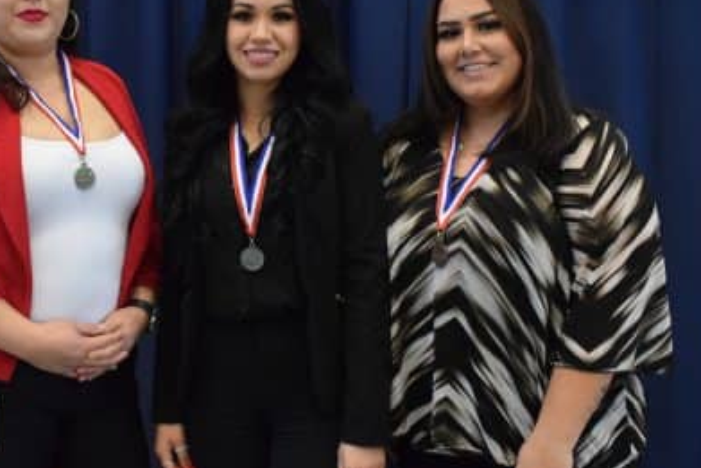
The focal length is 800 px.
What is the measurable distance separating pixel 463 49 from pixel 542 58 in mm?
153

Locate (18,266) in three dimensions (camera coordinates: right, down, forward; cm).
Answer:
(-63, 6, 147)

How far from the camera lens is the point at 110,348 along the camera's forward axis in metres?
1.53

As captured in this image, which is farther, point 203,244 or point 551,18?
point 551,18

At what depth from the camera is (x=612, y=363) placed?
1.51 metres

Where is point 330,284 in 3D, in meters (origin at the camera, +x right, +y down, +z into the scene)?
(-0.04, 0.10, 1.54)

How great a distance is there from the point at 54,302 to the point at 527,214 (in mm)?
918

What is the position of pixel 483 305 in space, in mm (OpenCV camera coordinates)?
(250, 135, 1550)

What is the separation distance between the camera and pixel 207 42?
1.63m

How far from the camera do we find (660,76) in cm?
240

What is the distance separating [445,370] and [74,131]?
2.84ft

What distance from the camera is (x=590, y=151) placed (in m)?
1.53

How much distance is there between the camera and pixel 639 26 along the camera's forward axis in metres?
2.37

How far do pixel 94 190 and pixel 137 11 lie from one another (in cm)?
98

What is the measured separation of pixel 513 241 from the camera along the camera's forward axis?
5.02 feet

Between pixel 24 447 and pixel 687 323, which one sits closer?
pixel 24 447

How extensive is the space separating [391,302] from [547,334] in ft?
1.01

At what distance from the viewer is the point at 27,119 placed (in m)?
1.50

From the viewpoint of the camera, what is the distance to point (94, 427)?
1.61 m

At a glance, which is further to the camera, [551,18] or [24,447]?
[551,18]

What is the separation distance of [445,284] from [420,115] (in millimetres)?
406
